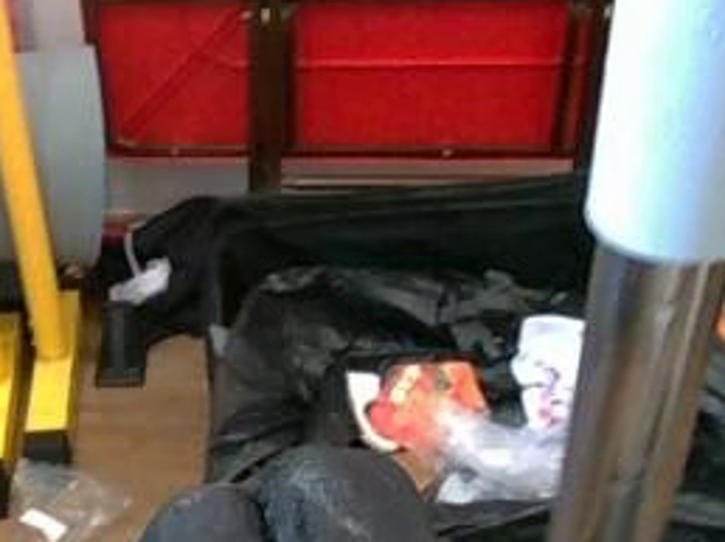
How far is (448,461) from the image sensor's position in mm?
1071

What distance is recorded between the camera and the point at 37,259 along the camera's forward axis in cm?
123.4

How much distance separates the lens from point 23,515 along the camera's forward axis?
1122mm

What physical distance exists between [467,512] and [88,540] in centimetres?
40.8

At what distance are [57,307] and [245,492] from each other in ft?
4.034

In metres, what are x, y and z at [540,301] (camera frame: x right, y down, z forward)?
(0.177, 0.033, 1.175)

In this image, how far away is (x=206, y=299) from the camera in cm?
110.3

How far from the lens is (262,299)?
3.687ft

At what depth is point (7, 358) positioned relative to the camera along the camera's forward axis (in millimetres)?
1279

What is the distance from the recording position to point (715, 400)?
106.5 centimetres

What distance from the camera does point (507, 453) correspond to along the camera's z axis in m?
1.052

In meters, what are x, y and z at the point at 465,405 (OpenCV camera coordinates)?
(0.097, 0.131, 1.108)

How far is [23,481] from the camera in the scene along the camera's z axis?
3.854 feet

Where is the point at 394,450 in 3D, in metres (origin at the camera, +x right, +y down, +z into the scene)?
(0.031, 0.174, 1.101)
